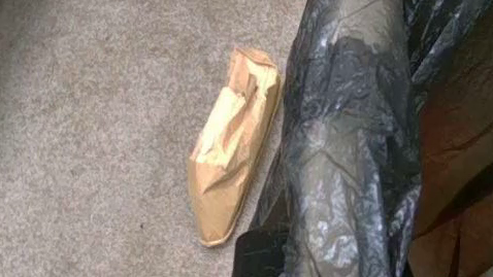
**Question:** With the gripper opened to 5 centimetres, will the tan scrap seen at (x=235, y=142) fit between the fingers?
**Answer:** No.

**Question:** What's the depth of the tan scrap seen at (x=235, y=142) in this frame, in centimeters? Number only.
**Answer:** 54.9

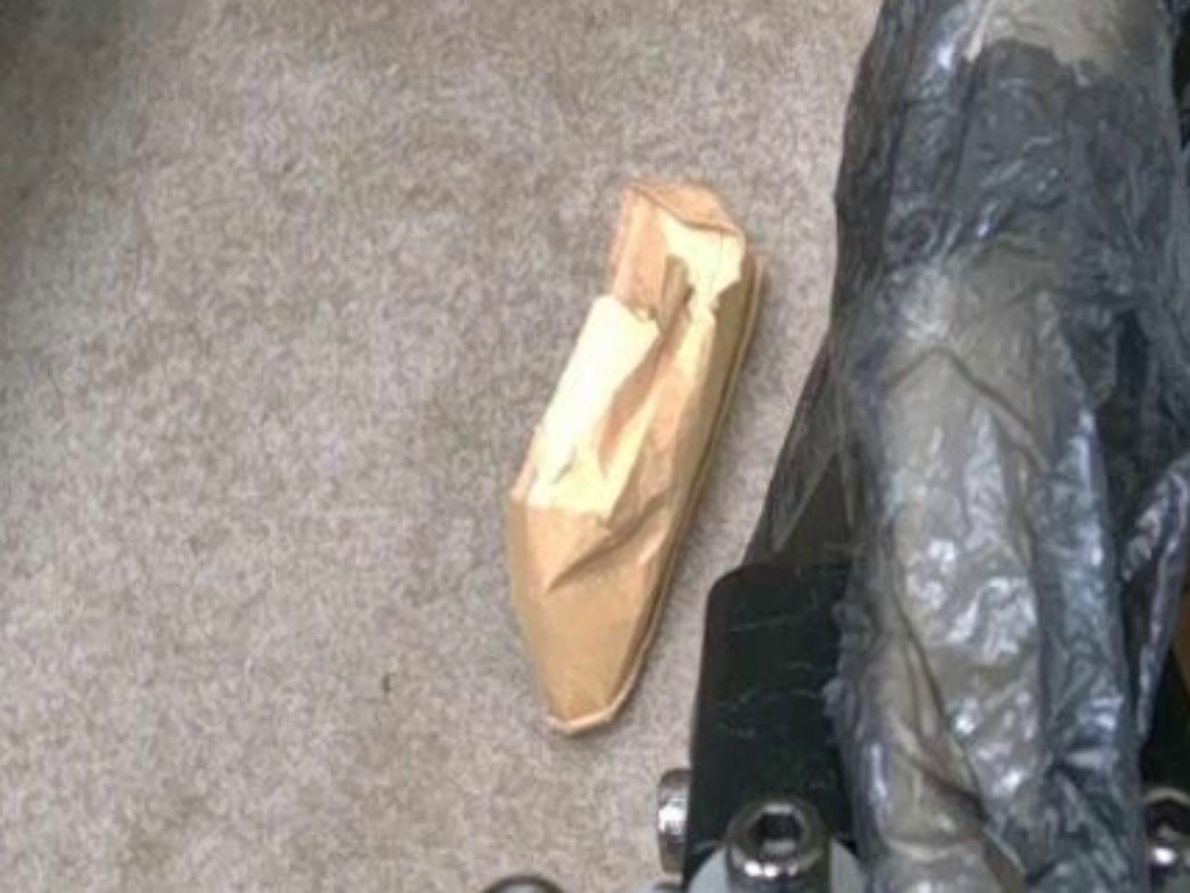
**Question:** With the gripper opened to 4 centimetres, will the flat tan paper scrap seen at (x=635, y=449) fit between the fingers?
**Answer:** No.

**Question:** What's the depth of the flat tan paper scrap seen at (x=635, y=449) in this frame, in centimeters? Number only.
**Answer:** 54.5

